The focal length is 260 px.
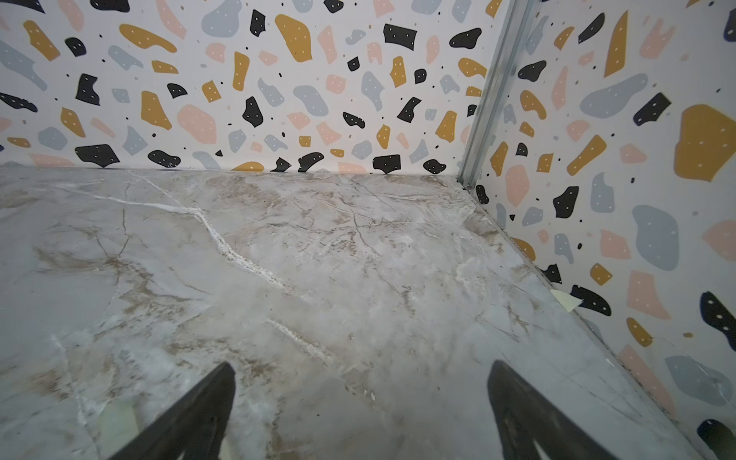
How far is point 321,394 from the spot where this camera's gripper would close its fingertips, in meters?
0.112

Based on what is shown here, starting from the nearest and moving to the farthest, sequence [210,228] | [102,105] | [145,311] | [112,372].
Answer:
1. [112,372]
2. [145,311]
3. [210,228]
4. [102,105]

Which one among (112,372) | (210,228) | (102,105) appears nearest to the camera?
(112,372)

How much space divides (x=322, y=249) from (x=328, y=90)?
271mm

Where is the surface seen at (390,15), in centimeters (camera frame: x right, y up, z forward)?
(4.3, 29.8, 38.8)

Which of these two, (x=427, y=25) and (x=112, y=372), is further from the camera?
(x=427, y=25)

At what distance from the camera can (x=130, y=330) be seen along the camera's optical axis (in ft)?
0.683

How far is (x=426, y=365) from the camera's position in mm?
207

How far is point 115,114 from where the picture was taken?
0.407 meters

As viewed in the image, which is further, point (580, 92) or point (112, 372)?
point (580, 92)

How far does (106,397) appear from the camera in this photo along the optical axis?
17.1 centimetres

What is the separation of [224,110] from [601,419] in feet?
1.843

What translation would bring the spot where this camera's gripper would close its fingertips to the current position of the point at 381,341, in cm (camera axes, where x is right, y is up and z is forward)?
(1.7, -4.1, 12.6)

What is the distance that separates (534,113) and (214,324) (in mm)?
484

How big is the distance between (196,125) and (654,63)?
589mm

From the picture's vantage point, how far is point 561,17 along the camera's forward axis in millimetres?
346

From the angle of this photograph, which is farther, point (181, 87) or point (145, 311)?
point (181, 87)

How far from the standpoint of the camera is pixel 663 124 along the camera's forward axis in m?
0.244

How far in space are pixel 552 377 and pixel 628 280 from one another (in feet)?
0.511

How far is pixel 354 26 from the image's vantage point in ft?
1.277

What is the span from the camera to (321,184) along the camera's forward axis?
42.6 centimetres

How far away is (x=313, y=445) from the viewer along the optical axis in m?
0.162

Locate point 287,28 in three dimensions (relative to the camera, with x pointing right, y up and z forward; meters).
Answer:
(-0.110, 0.274, 0.381)

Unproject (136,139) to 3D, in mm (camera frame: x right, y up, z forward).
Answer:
(-376, 138, 430)

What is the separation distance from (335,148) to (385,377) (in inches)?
15.04

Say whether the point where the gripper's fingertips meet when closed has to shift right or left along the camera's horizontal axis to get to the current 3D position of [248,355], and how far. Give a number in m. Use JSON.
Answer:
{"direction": "left", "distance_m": 0.088}

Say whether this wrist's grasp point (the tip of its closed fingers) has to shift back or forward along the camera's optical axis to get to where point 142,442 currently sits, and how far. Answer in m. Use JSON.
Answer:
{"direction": "back", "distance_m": 0.033}
